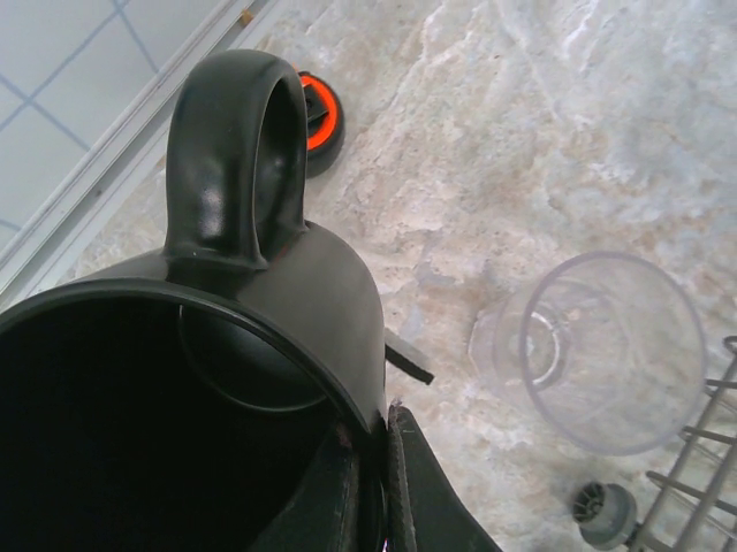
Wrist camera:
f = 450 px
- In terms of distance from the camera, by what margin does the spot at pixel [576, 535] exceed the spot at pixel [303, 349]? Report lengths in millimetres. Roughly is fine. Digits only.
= 189
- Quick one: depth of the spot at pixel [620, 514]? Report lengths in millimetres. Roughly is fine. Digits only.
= 235
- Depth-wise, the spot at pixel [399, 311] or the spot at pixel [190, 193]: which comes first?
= spot at pixel [190, 193]
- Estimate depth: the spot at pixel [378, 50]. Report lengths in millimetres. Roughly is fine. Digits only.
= 289
